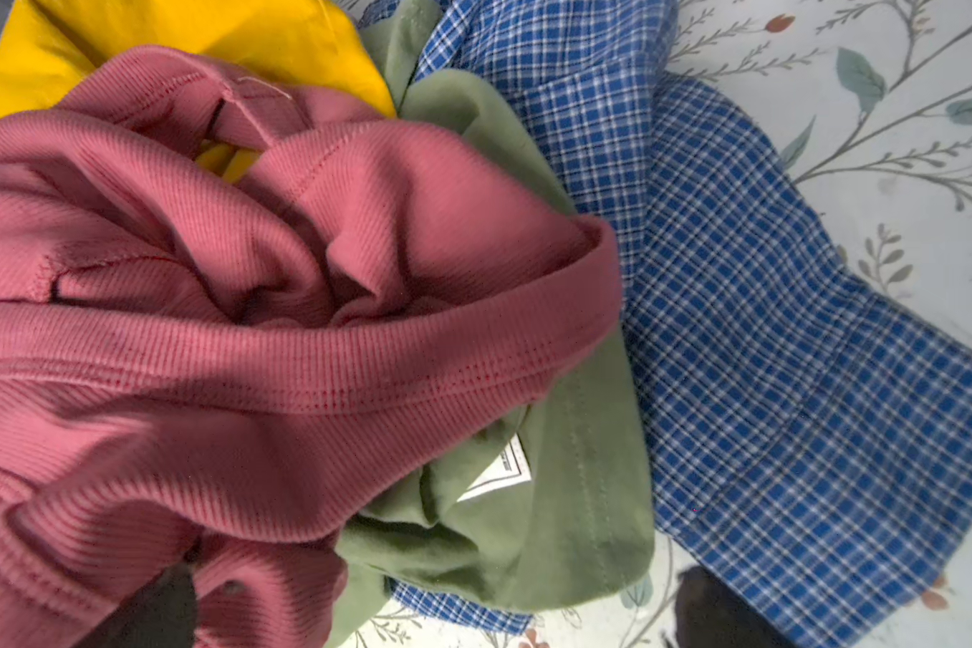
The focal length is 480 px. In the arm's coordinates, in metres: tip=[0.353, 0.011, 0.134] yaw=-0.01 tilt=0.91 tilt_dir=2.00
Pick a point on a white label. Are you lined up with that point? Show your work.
White label: pixel (507, 472)
Going straight down, the gripper lands at: (546, 550)
Offset right in the image ≈ -0.016 m
Offset up in the image ≈ 0.024 m
Image right, in the arm's axes = (cos(yaw), sin(yaw)) = (cos(-0.01), sin(-0.01)) = (1.000, -0.010)
Image up, in the arm's axes = (-sin(yaw), cos(yaw)) = (0.010, 1.000)
Move = offset right * image right + offset up * image up = -0.016 * (1.000, -0.010) + 0.024 * (0.010, 1.000) = (-0.016, 0.024) m
Target = tip + move = (0.353, 0.011) + (-0.016, 0.024) = (0.337, 0.035) m
Distance to move = sqrt((-0.016)^2 + 0.024^2) = 0.029 m
Lined up (within 0.02 m)? 0.029 >= 0.02, so no
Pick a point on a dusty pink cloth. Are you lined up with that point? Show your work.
Dusty pink cloth: pixel (149, 359)
Going straight down, the gripper lands at: (546, 550)
Offset right in the image ≈ -0.066 m
Offset up in the image ≈ 0.047 m
Image right, in the arm's axes = (cos(yaw), sin(yaw)) = (cos(-0.01), sin(-0.01)) = (1.000, -0.010)
Image up, in the arm's axes = (-sin(yaw), cos(yaw)) = (0.010, 1.000)
Move = offset right * image right + offset up * image up = -0.066 * (1.000, -0.010) + 0.047 * (0.010, 1.000) = (-0.066, 0.048) m
Target = tip + move = (0.353, 0.011) + (-0.066, 0.048) = (0.287, 0.059) m
Distance to move = sqrt((-0.066)^2 + 0.048^2) = 0.082 m
Lined up (within 0.02 m)? 0.082 >= 0.02, so no
